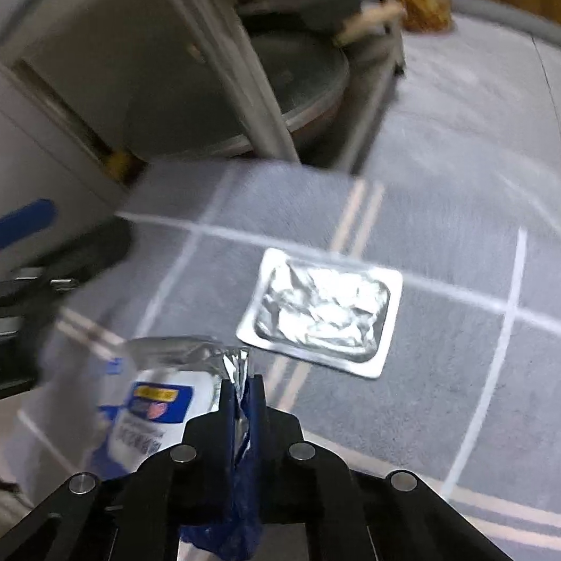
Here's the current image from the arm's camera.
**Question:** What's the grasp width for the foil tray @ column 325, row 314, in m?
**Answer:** Probably around 0.068 metres.

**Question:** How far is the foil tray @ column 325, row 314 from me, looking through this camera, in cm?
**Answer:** It's about 20.1 centimetres away.

